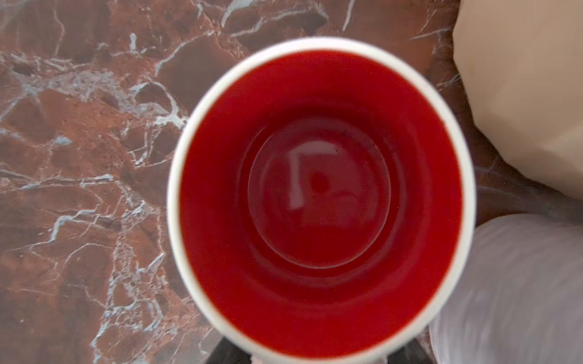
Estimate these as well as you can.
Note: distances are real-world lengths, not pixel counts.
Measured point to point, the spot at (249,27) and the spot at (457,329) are 17.3 cm apart.
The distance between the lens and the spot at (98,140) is 17.2 cm.
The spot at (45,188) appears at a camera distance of 17.5 cm.
